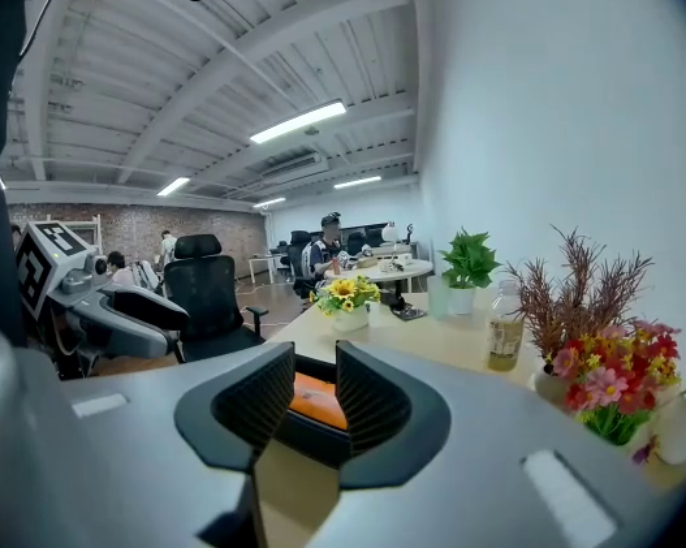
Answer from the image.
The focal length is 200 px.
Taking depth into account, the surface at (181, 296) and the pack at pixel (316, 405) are 1.35 meters apart.
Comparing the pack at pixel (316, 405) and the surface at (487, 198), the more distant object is the surface at (487, 198).
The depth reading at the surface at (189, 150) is 2.35 meters.
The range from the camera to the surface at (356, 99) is 2.12 meters.
